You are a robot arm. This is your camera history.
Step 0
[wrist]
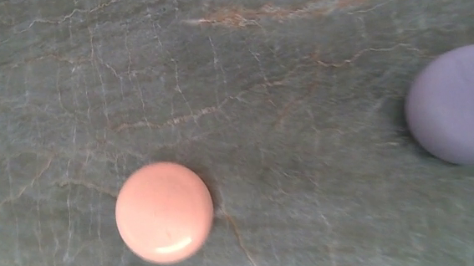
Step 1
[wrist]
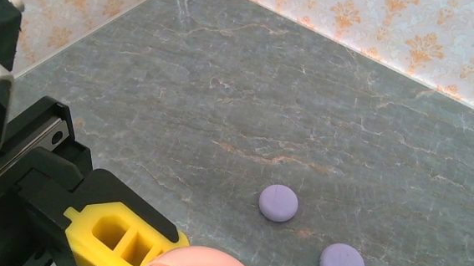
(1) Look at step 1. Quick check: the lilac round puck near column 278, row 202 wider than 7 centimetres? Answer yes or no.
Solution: no
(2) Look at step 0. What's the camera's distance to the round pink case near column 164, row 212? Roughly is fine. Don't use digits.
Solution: sixteen centimetres
